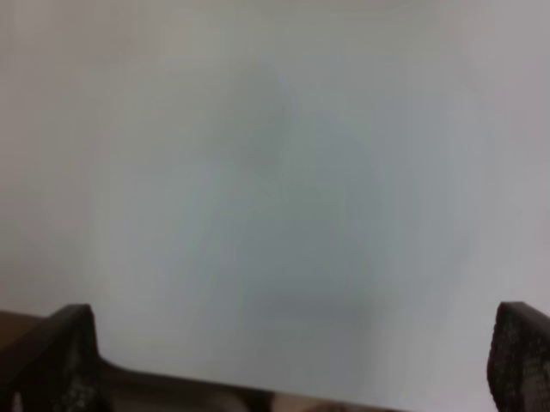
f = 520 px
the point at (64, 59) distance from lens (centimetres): 37
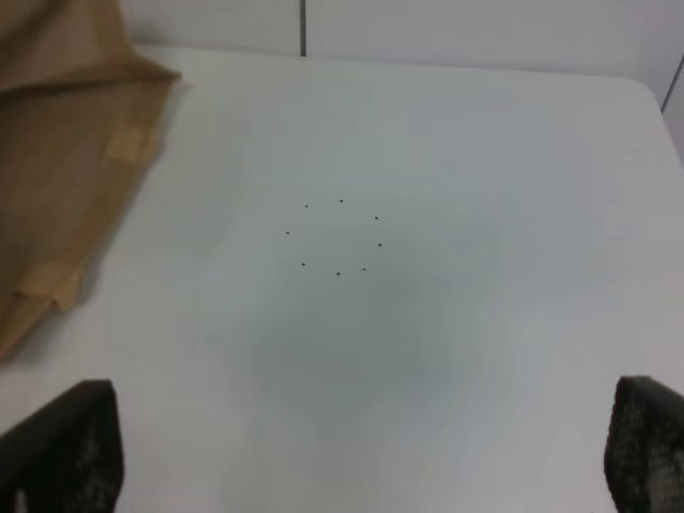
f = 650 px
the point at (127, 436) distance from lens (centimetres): 41
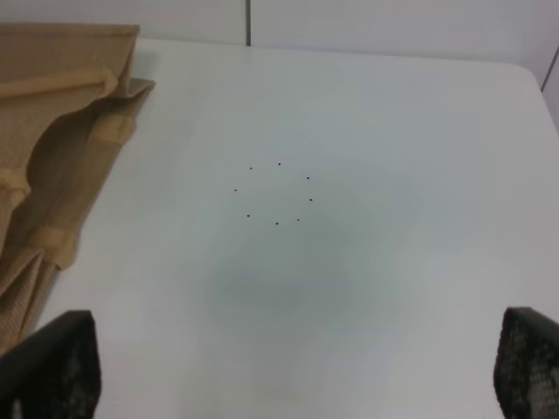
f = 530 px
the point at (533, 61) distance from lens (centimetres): 71
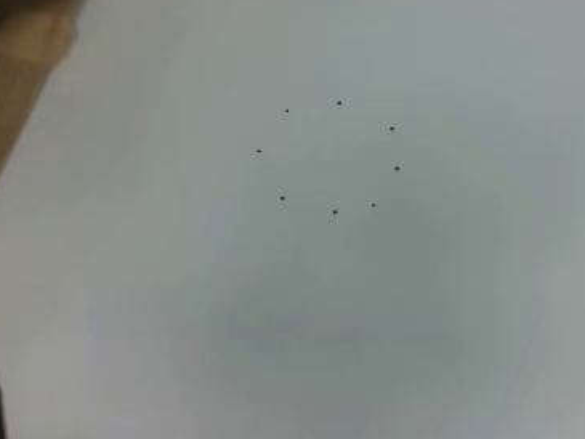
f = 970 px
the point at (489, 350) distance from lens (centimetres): 45
